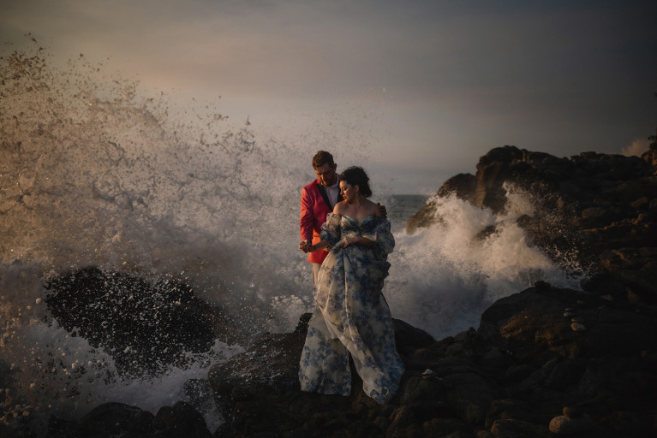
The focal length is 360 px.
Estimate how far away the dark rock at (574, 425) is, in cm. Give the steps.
Edges: (548, 425), (593, 425)
Actual span ≈ 32.9 cm
Apparent span = 593 - 548 = 45 px
Depth = focal length * actual span / apparent span = 360 * 32.9 / 45 = 263.2 cm
